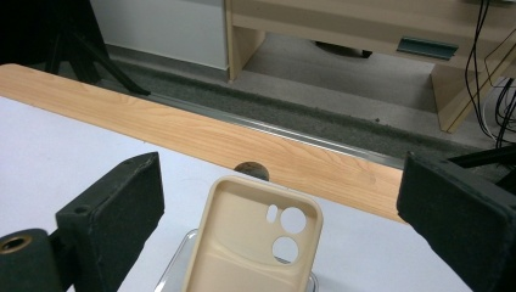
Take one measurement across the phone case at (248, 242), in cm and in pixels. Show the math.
Physical size ≈ 8.1 cm
Edges: (199, 230), (313, 259)
Apparent size = sqrt((313 - 199)^2 + (259 - 230)^2) = 118 px
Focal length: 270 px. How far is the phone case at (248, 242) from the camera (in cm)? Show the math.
Depth = focal length * physical size / apparent size = 270 * 8.1 / 118 = 18.5 cm
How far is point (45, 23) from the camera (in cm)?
121.8
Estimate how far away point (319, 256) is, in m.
0.258
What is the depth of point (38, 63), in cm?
127.1
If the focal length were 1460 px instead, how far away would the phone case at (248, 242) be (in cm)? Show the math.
Depth = focal length * physical size / apparent size = 1460 * 8.1 / 118 = 100.2 cm
